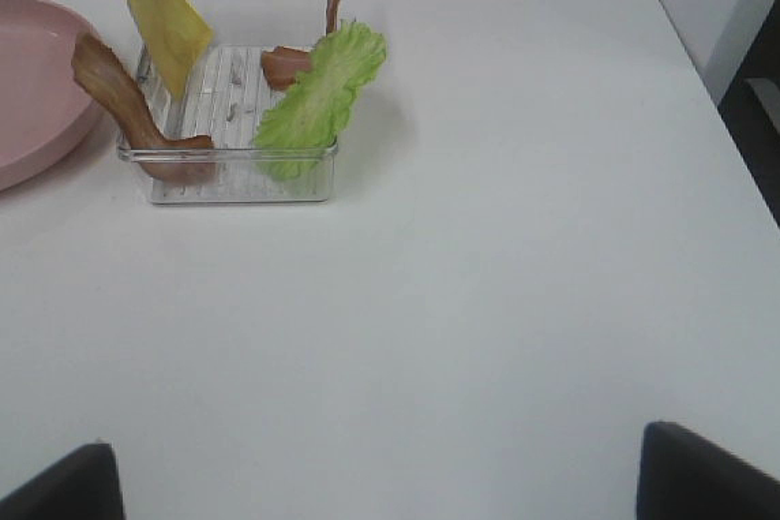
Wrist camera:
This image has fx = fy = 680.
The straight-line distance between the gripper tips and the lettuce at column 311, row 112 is 35.3 centimetres.
